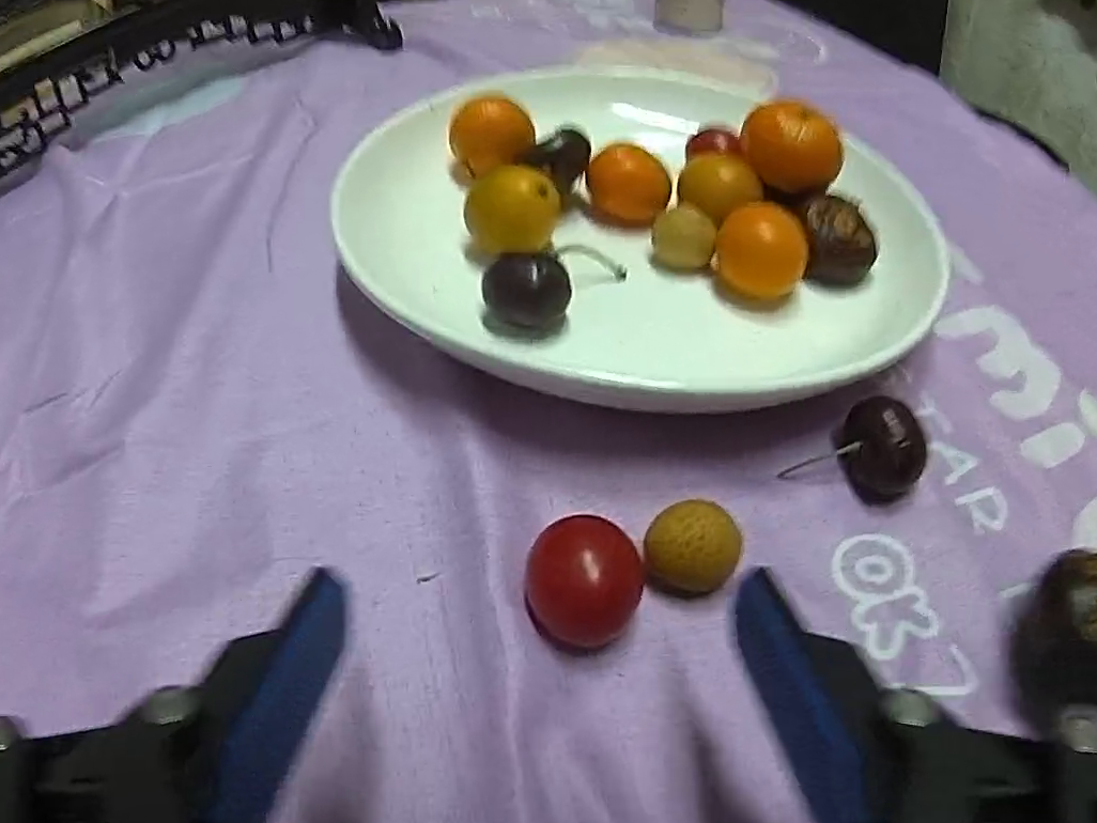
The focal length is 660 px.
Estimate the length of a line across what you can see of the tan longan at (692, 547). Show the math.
Physical size ≈ 2.6 cm
Edge pixels: (689, 499), (697, 597)
Size in the image = √((697 - 689)² + (597 - 499)²) = 98 px
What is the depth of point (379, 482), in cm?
19.4
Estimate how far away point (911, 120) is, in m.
0.38
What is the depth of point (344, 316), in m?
0.24
